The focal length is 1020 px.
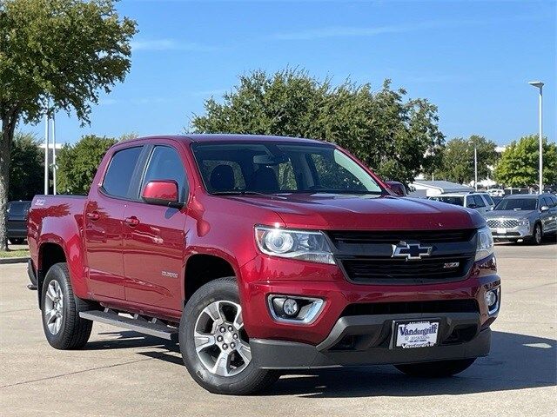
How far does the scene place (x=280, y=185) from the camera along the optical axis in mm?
8062

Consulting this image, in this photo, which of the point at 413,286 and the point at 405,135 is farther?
the point at 405,135

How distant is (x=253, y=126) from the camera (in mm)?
42656

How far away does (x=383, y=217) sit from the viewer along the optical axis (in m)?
6.78

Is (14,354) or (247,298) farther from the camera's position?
(14,354)

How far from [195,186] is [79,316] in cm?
231

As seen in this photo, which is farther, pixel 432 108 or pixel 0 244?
pixel 432 108

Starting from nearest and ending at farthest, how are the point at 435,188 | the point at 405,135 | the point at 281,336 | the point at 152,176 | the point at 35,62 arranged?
the point at 281,336 < the point at 152,176 < the point at 35,62 < the point at 405,135 < the point at 435,188

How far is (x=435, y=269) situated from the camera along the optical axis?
6914 mm

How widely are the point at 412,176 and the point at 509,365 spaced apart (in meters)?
56.0

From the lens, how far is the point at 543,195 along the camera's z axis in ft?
115

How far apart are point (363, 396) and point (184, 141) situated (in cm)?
253

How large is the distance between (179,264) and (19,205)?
32961 millimetres

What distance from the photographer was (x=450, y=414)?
21.1 ft

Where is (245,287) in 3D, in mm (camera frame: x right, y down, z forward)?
(-215, 524, 6711)

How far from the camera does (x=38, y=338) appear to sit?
1044 cm

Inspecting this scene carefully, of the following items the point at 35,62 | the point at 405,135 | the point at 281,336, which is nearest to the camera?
the point at 281,336

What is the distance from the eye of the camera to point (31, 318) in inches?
483

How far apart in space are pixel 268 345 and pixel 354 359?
22.7 inches

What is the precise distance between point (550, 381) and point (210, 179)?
118 inches

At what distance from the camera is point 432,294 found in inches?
267

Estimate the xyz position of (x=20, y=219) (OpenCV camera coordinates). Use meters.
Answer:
(-9.84, 0.42, 38.88)

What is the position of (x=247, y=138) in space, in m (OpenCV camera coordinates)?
(-0.26, -0.59, 8.52)
